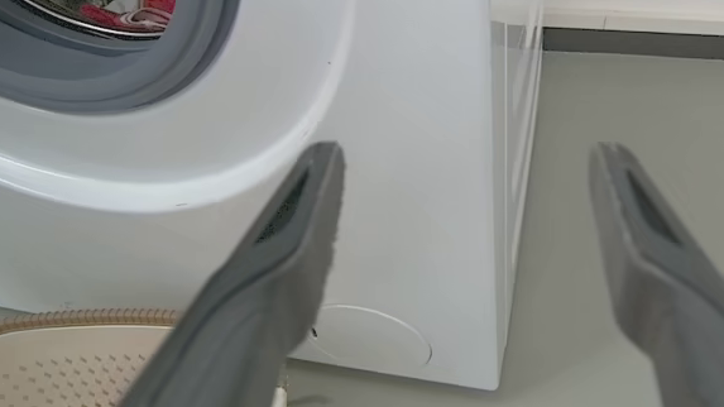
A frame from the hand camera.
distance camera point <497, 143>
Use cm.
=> 36.7 centimeters
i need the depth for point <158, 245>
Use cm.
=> 53.0 centimeters
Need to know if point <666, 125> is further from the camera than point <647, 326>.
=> yes
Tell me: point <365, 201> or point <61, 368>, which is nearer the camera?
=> point <365, 201>
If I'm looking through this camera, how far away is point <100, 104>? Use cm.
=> 45.0 centimeters
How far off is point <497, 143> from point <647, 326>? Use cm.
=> 29.0 centimeters
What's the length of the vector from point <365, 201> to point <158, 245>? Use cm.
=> 20.1 centimeters
